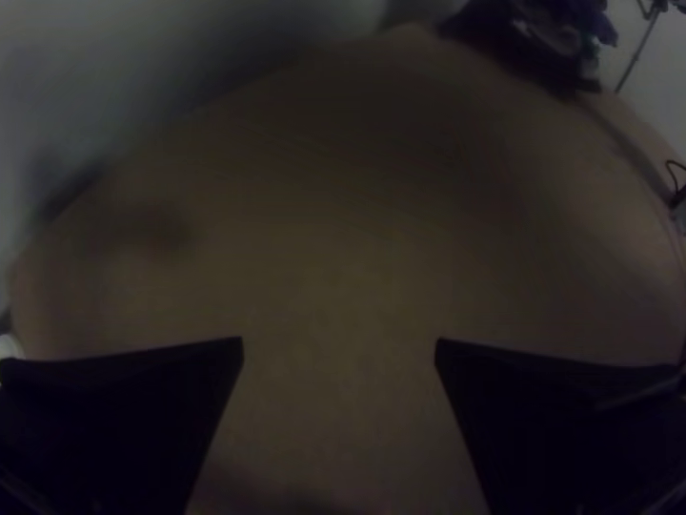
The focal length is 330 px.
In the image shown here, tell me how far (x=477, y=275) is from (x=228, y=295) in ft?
0.811

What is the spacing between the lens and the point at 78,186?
17.79 inches

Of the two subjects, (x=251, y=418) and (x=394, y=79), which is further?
(x=394, y=79)

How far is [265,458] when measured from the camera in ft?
0.773

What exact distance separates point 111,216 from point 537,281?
516 mm

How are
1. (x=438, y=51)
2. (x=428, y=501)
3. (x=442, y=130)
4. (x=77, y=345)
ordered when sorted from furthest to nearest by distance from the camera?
1. (x=438, y=51)
2. (x=442, y=130)
3. (x=77, y=345)
4. (x=428, y=501)

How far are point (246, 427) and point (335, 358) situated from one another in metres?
0.101

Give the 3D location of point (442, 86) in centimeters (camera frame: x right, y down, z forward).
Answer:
(15.9, -27.2, 45.6)

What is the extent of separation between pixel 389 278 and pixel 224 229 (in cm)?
17.9

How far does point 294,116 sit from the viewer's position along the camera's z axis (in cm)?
41.6

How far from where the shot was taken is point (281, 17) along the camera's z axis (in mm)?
509

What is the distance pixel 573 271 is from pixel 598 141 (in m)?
0.306

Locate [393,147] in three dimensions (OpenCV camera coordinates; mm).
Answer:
(63, -136, 388)

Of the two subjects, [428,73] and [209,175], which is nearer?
[209,175]

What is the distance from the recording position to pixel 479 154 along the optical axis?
38.6cm

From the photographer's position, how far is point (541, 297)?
0.983ft

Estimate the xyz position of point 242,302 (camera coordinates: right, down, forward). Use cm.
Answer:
(-9.5, 4.3, 29.9)

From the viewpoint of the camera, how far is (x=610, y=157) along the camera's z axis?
0.404 meters

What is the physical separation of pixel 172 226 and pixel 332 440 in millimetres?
280

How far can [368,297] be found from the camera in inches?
11.89

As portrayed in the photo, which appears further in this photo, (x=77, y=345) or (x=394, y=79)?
(x=394, y=79)

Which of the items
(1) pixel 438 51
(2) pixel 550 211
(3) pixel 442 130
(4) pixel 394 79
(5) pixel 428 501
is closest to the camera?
(5) pixel 428 501

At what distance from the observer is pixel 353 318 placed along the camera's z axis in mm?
293
